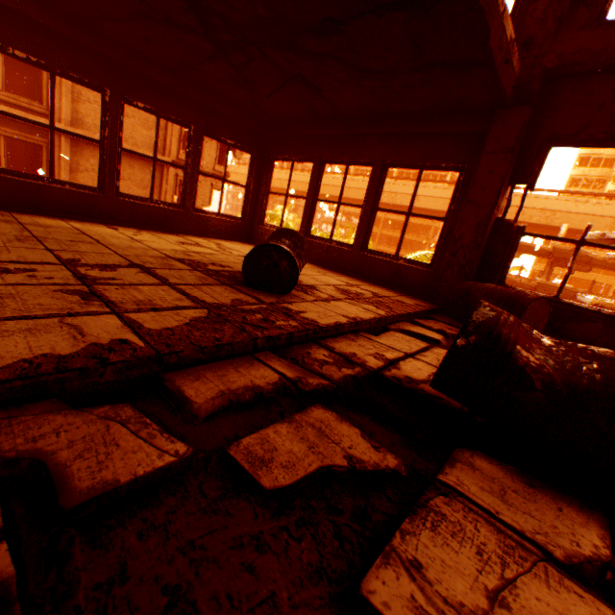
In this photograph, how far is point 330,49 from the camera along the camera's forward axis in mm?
3412

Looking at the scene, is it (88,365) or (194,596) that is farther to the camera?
(88,365)

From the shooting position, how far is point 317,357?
6.45 ft

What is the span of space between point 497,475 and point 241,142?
7.04 metres

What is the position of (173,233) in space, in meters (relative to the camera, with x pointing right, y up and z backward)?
(-2.53, 1.39, -5.81)

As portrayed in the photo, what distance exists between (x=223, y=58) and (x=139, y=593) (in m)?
5.35

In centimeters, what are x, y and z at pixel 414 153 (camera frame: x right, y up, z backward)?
(167, 241, -480)

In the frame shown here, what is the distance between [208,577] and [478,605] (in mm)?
659

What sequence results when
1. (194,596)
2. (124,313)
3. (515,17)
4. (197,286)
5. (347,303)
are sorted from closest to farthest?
(194,596) → (124,313) → (197,286) → (347,303) → (515,17)

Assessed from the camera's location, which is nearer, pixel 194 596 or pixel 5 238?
pixel 194 596

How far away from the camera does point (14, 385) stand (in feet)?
3.38

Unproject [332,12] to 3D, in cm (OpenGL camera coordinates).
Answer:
(23, 273, -285)

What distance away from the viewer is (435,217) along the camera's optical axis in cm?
473

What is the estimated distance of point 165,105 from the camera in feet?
17.2

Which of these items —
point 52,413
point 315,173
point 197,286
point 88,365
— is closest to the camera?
point 52,413

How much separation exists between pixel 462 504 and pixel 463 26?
3713mm

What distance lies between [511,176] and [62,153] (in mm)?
18270

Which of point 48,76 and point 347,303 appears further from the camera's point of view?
point 48,76

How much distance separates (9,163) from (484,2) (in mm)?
28281

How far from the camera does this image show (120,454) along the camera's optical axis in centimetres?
95

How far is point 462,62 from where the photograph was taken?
3156 millimetres

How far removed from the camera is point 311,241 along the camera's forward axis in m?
6.23

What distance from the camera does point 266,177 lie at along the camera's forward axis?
276 inches
